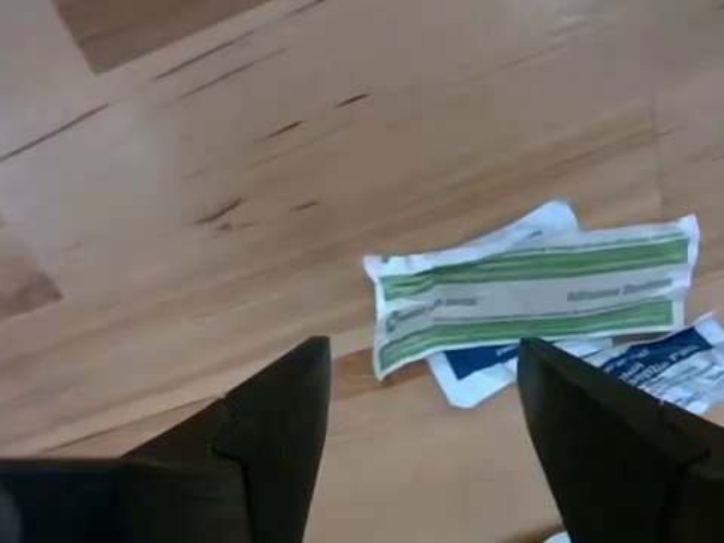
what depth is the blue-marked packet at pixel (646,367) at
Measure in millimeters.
I'd say 143mm.

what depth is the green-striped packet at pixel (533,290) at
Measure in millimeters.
I'd say 132mm.

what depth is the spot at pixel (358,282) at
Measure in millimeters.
I'd say 132mm.

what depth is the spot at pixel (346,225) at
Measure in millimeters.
I'd say 124mm.

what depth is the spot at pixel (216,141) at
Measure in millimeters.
I'd say 113mm.

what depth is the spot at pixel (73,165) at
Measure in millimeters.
I'd say 115mm.

